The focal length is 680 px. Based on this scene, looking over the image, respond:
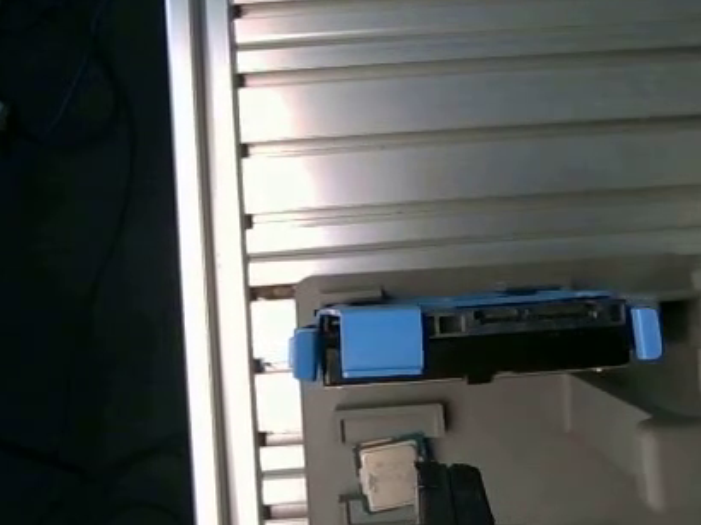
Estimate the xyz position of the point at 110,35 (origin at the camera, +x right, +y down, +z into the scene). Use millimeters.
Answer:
(-431, -410, 1231)

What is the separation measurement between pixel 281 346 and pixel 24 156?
103.8cm

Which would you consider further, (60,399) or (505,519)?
(60,399)

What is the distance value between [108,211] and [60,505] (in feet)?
1.702

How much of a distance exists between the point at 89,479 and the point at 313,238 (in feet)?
3.370

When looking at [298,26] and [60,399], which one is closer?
[298,26]

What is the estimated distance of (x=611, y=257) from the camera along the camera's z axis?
1.193 feet

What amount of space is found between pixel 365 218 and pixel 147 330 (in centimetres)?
92.9

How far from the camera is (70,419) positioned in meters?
1.225

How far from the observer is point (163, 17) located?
1227mm

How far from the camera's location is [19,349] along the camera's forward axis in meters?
1.228

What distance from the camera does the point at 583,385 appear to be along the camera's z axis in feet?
1.085

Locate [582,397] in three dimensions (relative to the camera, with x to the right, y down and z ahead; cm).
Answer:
(11.7, 6.8, 33.4)

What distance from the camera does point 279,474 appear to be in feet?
1.241

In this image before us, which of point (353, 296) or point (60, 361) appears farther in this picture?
point (60, 361)

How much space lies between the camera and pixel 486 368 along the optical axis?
8.55 inches

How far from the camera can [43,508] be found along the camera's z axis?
1228mm
